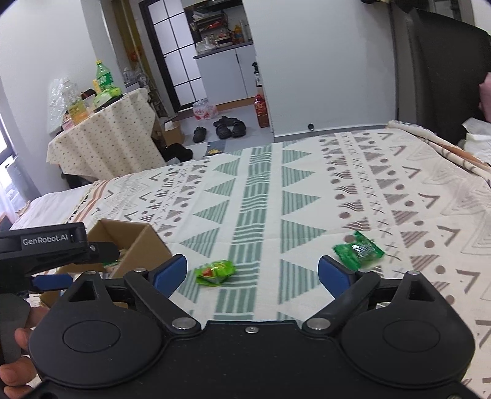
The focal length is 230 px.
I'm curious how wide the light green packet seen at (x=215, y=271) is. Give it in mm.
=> approx. 34 millimeters
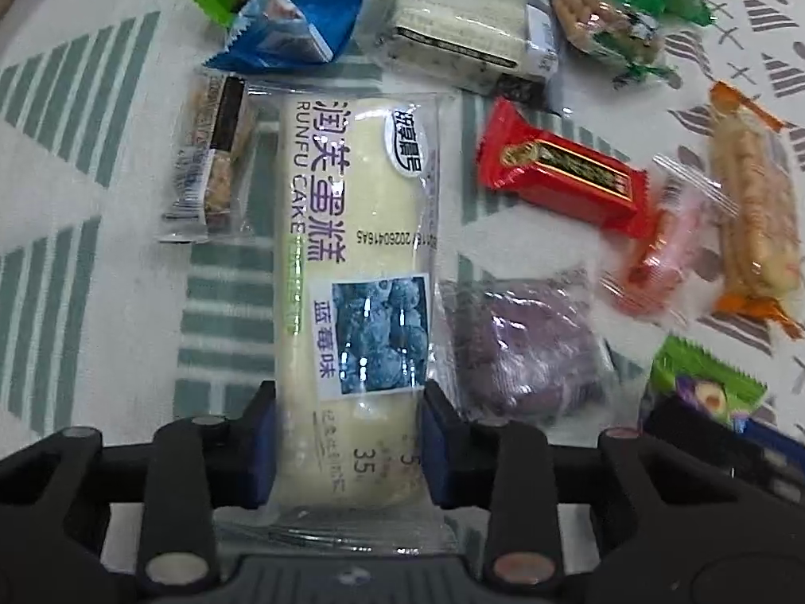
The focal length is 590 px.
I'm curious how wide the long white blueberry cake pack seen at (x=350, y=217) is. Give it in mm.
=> approx. 36 millimeters
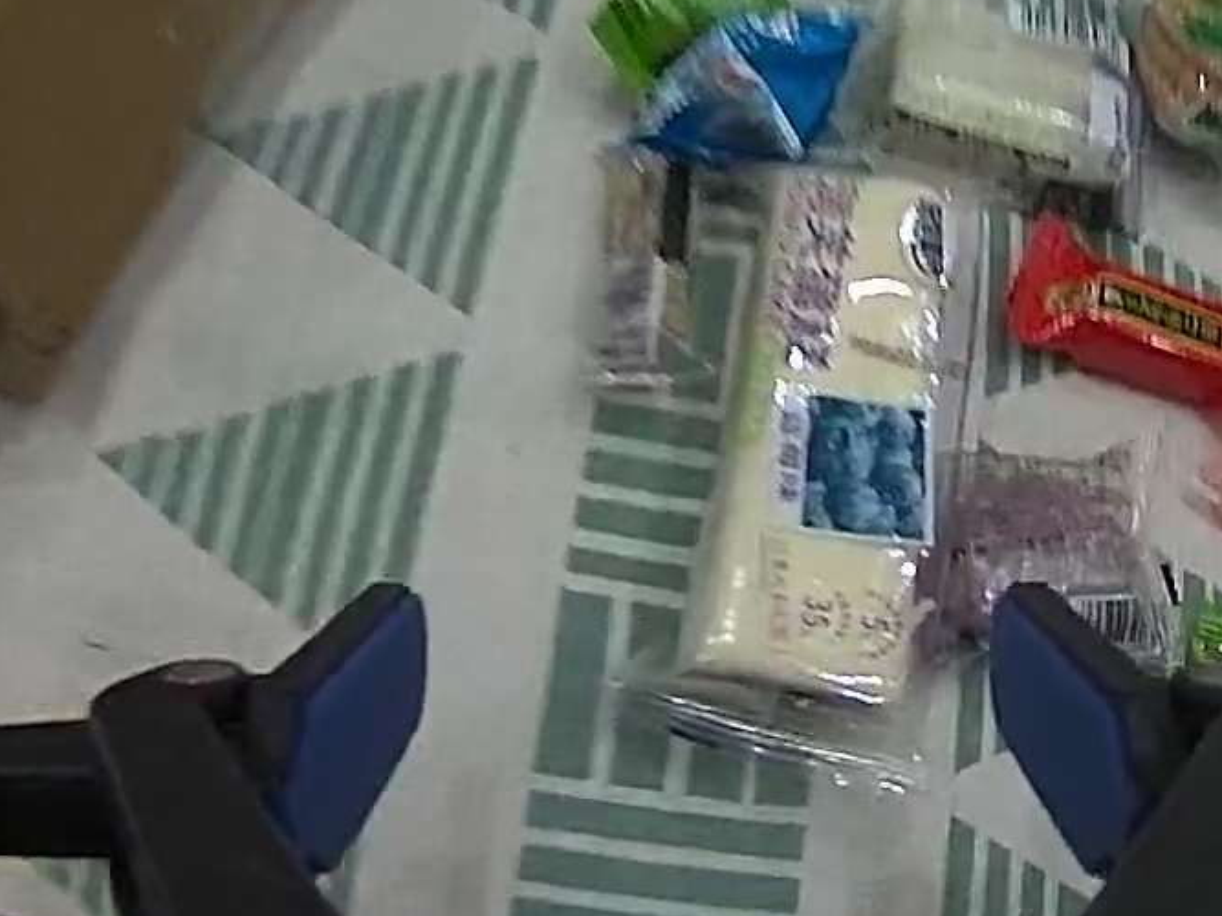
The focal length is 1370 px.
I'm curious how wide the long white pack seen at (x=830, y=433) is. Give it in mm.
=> approx. 43 millimeters
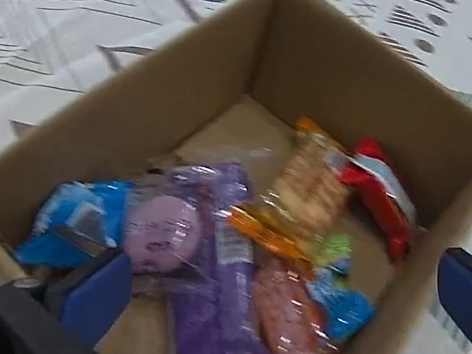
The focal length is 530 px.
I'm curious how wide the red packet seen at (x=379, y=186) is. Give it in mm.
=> approx. 24 millimeters
